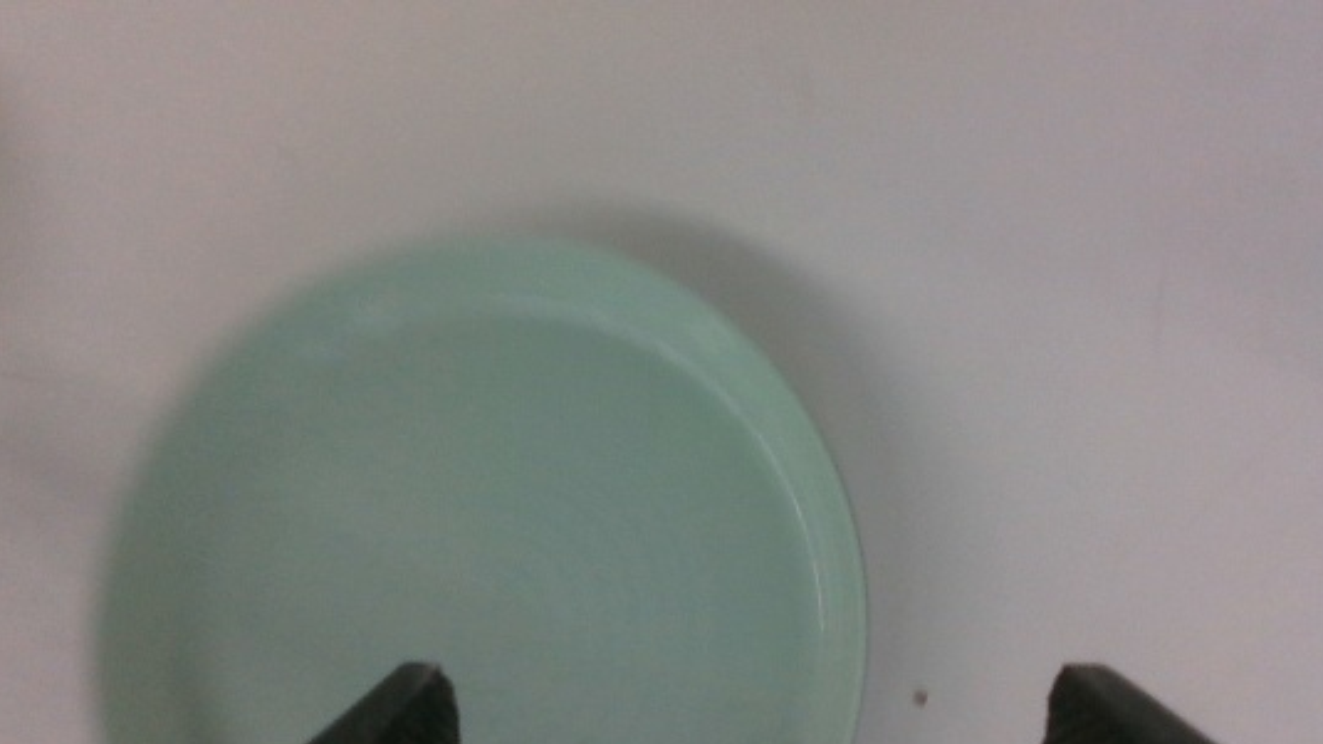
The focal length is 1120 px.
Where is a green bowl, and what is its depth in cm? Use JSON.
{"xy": [480, 569], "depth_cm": 29.1}
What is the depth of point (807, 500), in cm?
27.6
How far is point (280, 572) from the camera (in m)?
0.302
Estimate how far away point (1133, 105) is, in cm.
29.2
